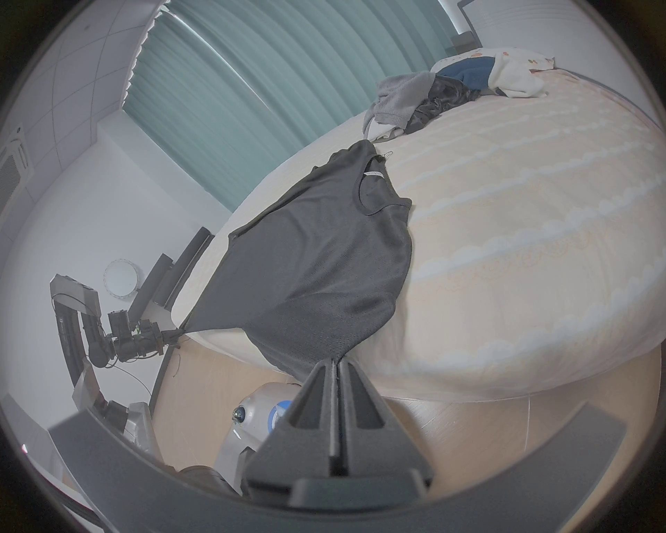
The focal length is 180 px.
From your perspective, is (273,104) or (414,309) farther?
(273,104)

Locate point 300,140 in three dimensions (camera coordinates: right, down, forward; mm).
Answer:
(-319, -1249, 1539)

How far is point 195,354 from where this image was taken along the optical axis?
1.330m

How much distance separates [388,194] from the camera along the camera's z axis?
0.225 m

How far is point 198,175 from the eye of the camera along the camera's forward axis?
195.0 centimetres

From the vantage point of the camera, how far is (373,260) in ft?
0.563

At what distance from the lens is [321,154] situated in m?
0.676

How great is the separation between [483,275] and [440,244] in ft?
0.162

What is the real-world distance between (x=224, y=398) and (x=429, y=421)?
1062 millimetres

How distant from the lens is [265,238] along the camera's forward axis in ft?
1.319

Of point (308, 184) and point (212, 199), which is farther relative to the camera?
point (212, 199)

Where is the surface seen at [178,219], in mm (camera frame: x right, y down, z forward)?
(-2041, -624, 1872)

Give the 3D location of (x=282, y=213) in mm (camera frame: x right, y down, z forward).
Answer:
(-123, -129, 421)

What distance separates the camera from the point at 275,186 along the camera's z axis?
2.612ft

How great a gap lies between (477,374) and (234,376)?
1172 millimetres

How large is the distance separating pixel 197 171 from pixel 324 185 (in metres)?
2.605

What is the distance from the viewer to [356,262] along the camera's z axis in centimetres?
18.4

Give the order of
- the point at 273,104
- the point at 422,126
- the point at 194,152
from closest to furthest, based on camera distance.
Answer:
the point at 422,126 → the point at 273,104 → the point at 194,152

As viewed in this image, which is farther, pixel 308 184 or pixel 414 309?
pixel 308 184

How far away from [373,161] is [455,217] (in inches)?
8.52

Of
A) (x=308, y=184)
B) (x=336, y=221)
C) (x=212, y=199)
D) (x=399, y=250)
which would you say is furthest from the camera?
(x=212, y=199)

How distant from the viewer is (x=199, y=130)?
57.35 inches

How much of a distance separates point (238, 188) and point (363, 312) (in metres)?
2.658
